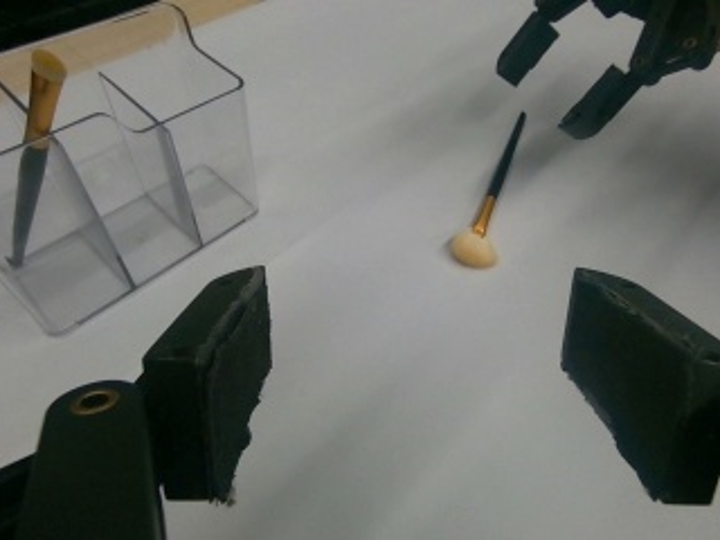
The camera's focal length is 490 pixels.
### distance camera pixel [349, 140]
34.1cm.

### Where along the depth axis is pixel [640, 154], counting from the camera?
35.7cm.

### How far from the camera would you say pixel [543, 473] is?
21.7cm.

### Say which is nearer to the lens: pixel [93, 158] or pixel [399, 192].
Pixel [93, 158].

### Calculate the distance from pixel [399, 192] to pixel [349, 140].
5.8cm.

